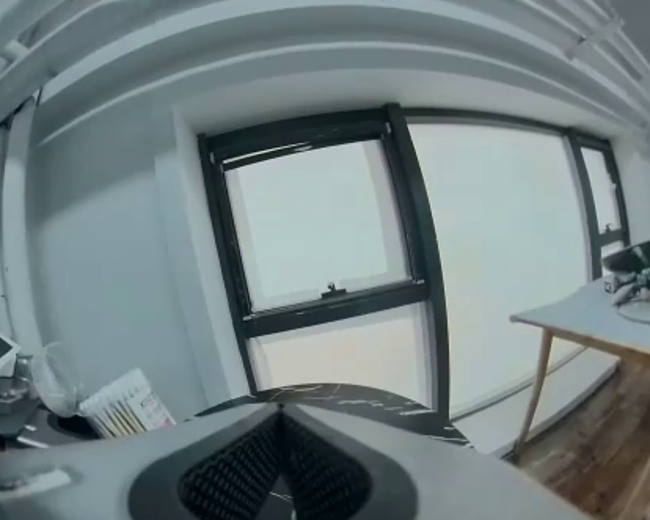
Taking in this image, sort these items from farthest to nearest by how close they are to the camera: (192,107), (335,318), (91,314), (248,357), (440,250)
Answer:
(440,250), (335,318), (248,357), (192,107), (91,314)

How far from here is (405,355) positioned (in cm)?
114.8

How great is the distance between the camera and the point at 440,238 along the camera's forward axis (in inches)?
45.93

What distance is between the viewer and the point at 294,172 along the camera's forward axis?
1.090 m

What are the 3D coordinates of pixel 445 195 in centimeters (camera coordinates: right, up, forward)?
(62.4, 33.7, 119.0)

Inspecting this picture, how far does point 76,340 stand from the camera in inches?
22.52

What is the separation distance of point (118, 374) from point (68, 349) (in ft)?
0.904

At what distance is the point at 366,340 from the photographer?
1.114 metres

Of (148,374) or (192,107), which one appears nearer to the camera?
(148,374)

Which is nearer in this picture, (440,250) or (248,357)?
(248,357)

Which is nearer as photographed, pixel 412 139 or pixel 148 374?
pixel 148 374

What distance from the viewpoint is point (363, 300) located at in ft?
3.514

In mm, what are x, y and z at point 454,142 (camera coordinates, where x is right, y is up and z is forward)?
(735, 663, 1232)

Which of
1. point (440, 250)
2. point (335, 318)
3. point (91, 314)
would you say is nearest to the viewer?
point (91, 314)

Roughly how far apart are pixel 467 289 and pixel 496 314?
0.277 metres

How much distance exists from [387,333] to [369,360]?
157 mm

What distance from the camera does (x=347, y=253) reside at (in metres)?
1.130

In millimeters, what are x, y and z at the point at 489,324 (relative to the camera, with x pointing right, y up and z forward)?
(930, -333, 1198)

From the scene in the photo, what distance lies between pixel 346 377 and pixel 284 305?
47.5 cm

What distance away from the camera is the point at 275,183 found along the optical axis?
1074mm

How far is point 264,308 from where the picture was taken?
1047 mm

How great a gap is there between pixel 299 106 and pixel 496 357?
1680mm

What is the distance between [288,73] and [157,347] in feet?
3.550
